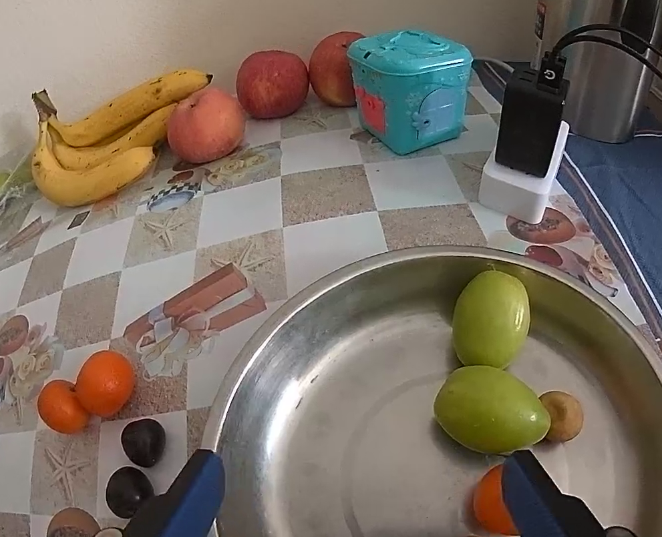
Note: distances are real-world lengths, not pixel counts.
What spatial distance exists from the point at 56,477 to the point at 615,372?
0.337 meters

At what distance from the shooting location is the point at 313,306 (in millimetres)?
206

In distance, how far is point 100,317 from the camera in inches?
10.53

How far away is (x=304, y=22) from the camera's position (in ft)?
1.312

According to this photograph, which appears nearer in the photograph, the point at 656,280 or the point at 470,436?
the point at 470,436

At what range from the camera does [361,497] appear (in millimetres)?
169

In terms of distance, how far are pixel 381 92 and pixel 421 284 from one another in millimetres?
159

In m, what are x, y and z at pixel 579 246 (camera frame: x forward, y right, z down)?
(0.243, 0.167, -0.022)

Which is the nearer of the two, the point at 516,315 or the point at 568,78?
the point at 516,315

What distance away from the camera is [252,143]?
371 mm

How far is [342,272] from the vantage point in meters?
0.213

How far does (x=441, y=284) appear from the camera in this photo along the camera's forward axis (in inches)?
8.50

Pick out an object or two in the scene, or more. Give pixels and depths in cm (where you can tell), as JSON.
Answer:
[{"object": "oranges", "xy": [89, 391], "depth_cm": 19.5}, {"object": "thermos", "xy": [603, 8]}, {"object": "steel bowl", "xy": [336, 328], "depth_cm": 21.4}, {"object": "charger", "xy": [530, 148], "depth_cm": 23.4}]

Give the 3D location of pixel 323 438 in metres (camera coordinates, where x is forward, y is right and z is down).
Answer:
(0.190, -0.004, 0.083)

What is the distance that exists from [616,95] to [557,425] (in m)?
0.318

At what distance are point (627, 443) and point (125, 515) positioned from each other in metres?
0.263

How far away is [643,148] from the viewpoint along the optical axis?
0.311m

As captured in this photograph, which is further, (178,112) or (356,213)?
(178,112)
